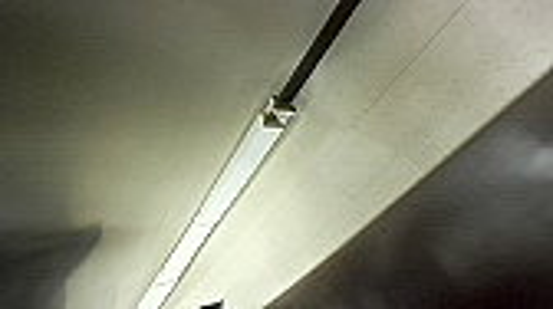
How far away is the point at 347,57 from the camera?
69.9 cm

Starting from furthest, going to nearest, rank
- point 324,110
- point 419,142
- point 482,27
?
point 324,110
point 419,142
point 482,27

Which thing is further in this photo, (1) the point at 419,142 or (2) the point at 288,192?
(2) the point at 288,192

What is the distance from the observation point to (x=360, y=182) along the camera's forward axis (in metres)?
0.761

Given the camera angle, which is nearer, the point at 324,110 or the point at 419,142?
the point at 419,142

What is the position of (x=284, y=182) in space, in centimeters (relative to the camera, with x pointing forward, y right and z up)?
(93.1, 2.7, -8.8)

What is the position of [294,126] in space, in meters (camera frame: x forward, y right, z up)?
(0.846, 0.053, 0.080)

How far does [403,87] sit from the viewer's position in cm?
64.8

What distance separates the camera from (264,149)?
0.823 meters

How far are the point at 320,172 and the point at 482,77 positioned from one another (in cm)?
42.6

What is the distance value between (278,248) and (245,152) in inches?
15.81

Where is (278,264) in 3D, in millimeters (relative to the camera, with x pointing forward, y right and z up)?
(1045, 8, -388)

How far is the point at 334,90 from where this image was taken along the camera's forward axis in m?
0.738

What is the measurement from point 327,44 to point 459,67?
10.98 inches

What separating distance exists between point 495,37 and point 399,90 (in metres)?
0.184

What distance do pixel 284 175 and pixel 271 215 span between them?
16.6 cm

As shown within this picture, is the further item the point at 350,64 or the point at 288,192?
the point at 288,192

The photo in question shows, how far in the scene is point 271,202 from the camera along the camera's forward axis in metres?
0.989

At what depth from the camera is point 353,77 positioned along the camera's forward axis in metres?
0.703

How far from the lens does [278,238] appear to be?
1.012 m

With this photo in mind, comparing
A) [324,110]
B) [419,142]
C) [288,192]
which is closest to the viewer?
[419,142]

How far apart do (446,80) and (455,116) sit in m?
0.076

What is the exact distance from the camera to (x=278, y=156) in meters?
0.916
